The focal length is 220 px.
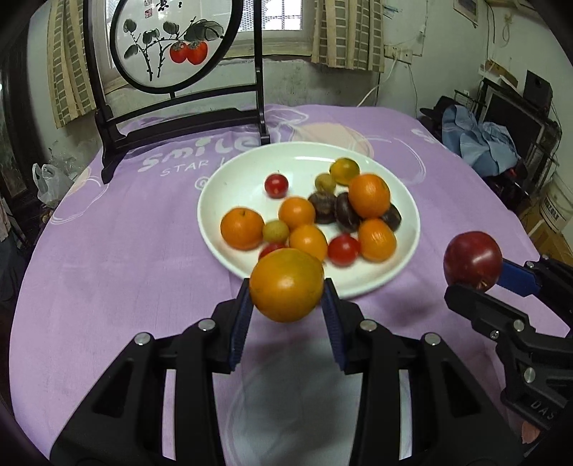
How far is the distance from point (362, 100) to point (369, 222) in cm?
94.7

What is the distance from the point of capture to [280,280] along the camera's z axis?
98 mm

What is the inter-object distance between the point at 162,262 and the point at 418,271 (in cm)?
28.1

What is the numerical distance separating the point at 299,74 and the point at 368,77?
359 mm

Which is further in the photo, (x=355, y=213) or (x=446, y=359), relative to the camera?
(x=355, y=213)

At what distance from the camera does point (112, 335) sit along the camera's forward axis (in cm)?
14.9

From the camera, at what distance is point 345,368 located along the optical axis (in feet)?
0.221

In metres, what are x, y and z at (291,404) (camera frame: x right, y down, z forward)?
(0.004, 0.136, 0.129)

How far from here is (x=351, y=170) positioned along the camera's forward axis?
280 millimetres

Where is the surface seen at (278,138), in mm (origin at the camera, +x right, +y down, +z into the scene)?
(-16, -173, 403)

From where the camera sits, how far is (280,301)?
0.097 m

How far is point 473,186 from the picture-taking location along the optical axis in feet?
1.028

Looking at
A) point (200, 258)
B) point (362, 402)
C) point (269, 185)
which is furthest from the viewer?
point (269, 185)

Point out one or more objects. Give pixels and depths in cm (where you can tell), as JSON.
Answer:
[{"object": "purple cloth", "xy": [107, 251], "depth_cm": 21.5}, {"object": "round painted screen", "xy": [172, 39]}, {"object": "orange-yellow fruit", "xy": [286, 285], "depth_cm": 9.8}, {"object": "white plate", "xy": [228, 181], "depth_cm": 28.3}, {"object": "pale round mat", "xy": [286, 412], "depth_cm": 12.5}]

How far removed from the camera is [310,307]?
0.103 m

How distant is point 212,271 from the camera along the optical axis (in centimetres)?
20.8

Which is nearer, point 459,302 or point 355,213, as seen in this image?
point 459,302

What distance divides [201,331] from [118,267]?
0.685 feet
